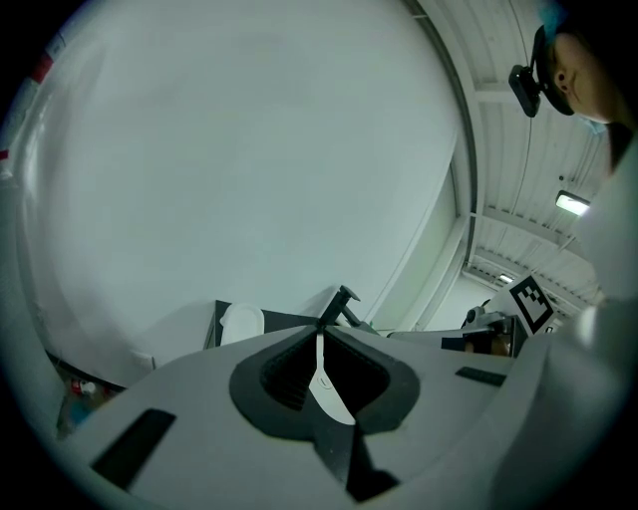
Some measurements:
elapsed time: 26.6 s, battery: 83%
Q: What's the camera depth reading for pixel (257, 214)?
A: roughly 0.327 m
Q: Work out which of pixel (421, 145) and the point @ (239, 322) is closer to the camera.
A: the point @ (239, 322)
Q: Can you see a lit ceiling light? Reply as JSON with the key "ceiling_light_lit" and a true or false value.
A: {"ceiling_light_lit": true}
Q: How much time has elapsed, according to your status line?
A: The elapsed time is 26.6 s.
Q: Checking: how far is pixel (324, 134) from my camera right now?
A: roughly 0.329 m
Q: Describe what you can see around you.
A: A large, plain white surface fills much of the wide, round view, with black and white gripper parts in the lower middle. At the upper right is part of a person wearing a dark head strap with a small device on it, below a white ceiling with lights. A panel with a black-and-white square pattern is on the right.
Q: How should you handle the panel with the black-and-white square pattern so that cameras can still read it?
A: Keep the pattern clean and uncovered.
